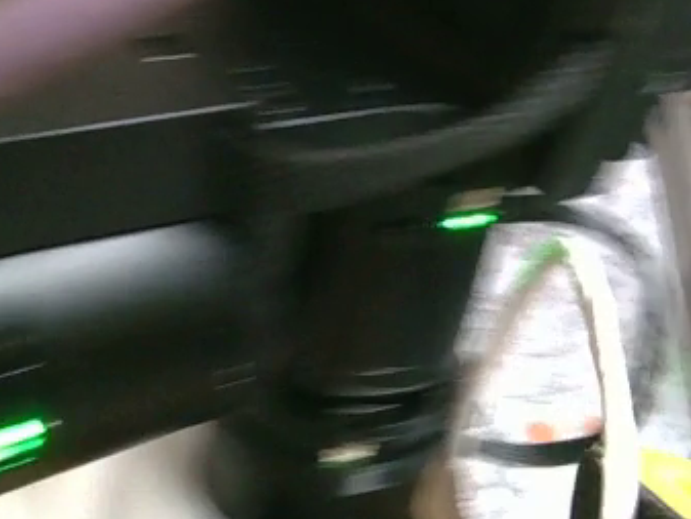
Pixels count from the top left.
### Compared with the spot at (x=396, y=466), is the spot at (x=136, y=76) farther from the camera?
No.

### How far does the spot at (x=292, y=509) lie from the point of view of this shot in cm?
17.5

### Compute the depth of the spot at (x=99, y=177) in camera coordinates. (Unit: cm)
9.9

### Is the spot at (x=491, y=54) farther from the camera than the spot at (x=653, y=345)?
No.

